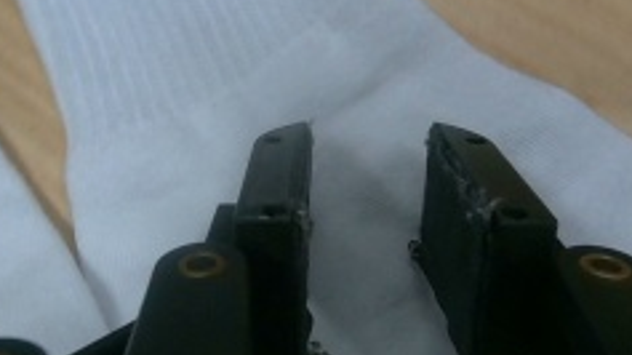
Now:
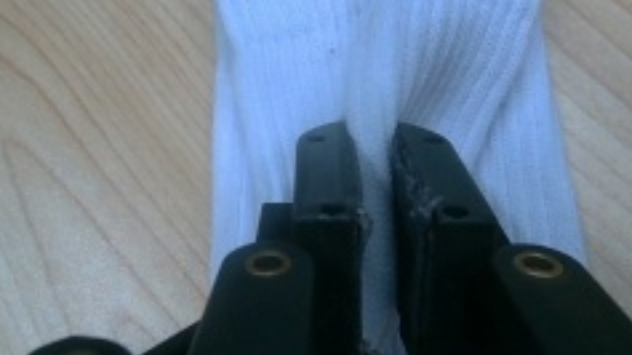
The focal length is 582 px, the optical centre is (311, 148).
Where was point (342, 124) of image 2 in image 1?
moved
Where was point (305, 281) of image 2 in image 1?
on the gripper
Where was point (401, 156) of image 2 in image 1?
on the gripper
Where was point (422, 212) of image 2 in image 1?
on the gripper
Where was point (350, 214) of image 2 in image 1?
on the gripper
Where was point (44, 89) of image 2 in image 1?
out of view
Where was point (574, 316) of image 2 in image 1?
on the gripper
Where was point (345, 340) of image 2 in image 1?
on the gripper
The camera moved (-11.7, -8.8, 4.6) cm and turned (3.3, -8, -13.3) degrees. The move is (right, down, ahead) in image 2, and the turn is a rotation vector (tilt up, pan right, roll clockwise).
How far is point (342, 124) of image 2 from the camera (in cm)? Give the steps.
Match in image 1: it moved, so can't triangulate
Depth ≈ 10.3 cm
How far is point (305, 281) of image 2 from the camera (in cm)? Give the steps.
Match in image 1: it moves with the camera, so can't triangulate
Depth ≈ 6.8 cm
